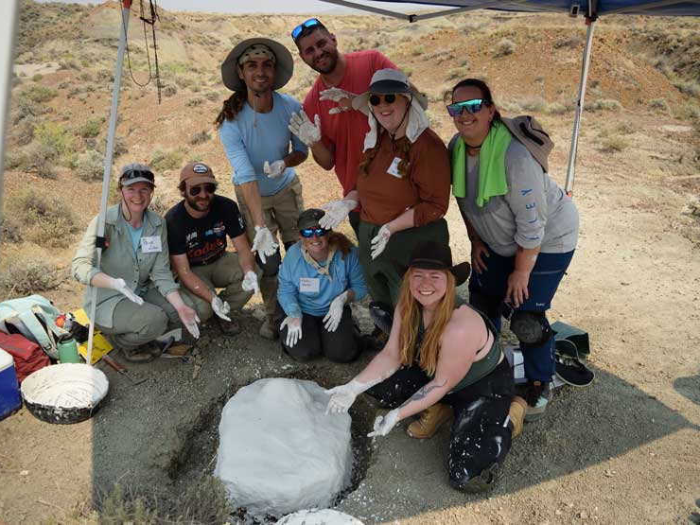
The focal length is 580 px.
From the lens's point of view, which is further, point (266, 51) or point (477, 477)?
point (266, 51)

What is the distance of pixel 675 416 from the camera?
3639 millimetres

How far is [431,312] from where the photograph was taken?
2895mm

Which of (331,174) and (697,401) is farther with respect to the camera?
(331,174)

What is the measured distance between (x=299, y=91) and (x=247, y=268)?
50.2 feet

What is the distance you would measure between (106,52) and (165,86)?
324 inches

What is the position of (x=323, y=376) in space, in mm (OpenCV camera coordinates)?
(-177, 779, 4010)

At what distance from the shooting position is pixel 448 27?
97.9 ft

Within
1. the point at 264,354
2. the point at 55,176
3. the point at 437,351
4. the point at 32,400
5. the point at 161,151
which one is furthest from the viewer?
the point at 161,151

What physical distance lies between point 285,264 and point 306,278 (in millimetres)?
176

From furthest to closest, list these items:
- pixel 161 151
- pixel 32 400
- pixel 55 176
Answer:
pixel 161 151 → pixel 55 176 → pixel 32 400

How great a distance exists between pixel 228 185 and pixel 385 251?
690 centimetres

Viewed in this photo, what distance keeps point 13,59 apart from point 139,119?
14.7 metres

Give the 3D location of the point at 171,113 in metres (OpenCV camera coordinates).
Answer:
(-4.79, -4.02, 15.83)

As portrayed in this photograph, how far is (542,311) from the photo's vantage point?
11.0 feet

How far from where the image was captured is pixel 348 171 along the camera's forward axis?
3.73 metres

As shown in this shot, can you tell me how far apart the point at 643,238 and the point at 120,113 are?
14.0 metres

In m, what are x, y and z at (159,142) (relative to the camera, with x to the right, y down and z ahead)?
(-4.35, -2.75, 13.45)

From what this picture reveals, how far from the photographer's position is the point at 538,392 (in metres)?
3.56

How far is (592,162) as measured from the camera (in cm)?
1096

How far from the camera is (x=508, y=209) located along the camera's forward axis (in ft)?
10.0

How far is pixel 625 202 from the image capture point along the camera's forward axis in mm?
8205

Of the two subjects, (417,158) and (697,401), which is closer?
(417,158)
